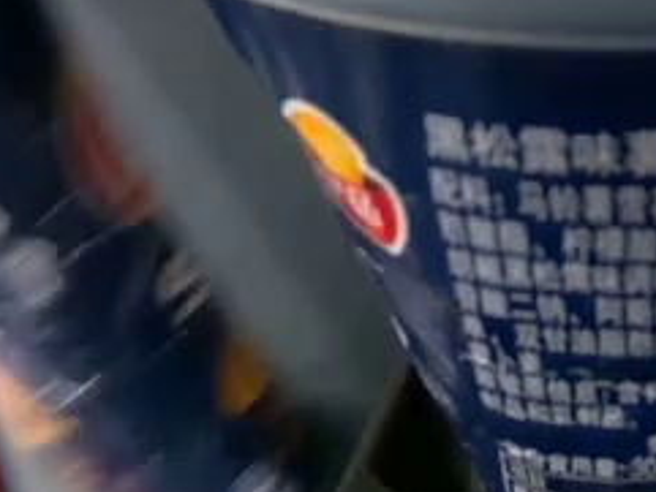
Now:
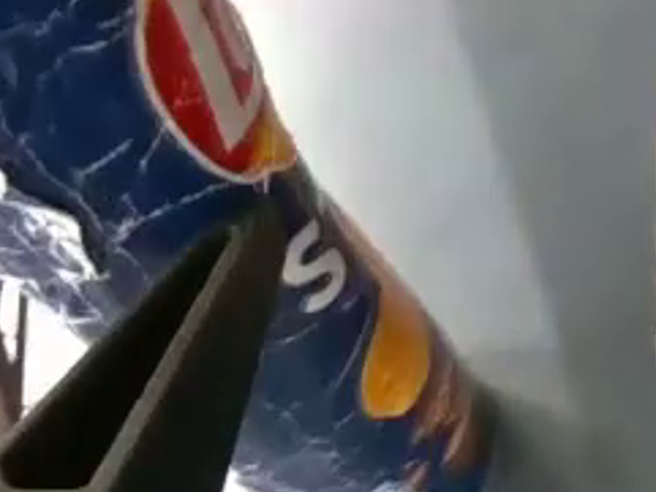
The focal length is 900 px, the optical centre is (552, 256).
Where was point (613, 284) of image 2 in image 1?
[367, 304]
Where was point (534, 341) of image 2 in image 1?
[314, 364]
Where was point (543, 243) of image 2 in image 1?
[300, 287]
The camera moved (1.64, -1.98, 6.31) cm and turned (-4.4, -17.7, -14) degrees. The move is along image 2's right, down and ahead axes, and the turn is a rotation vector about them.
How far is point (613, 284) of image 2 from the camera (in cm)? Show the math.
Match in image 1: (367, 304)
Lens distortion: small
With the camera's turn undone = (367, 304) rotated by (4.4, 17.7, 14) degrees = (648, 223)
Parallax in y = 223 - 284 = -61 px
Pixels from centre = 223 - 256 = -33 px
Depth = (focal length * move down - pixels from centre * move ahead) / parallax = (900 * (-1.98) - (-33) * 6.31) / (-61) = (-1782 - (-208.23)) / (-61) = -1573.77 / (-61) = 25.8 cm
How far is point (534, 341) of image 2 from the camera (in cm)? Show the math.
Match in image 1: (314, 364)
Lens distortion: small
With the camera's turn undone = (314, 364) rotated by (4.4, 17.7, 14) degrees = (585, 267)
Parallax in y = 267 - 341 = -74 px
Pixels from centre = 267 - 256 = 11 px
Depth = (focal length * move down - pixels from centre * move ahead) / parallax = (900 * (-1.98) - 11 * 6.31) / (-74) = (-1782 - 69.41) / (-74) = -1851.41 / (-74) = 25.0 cm
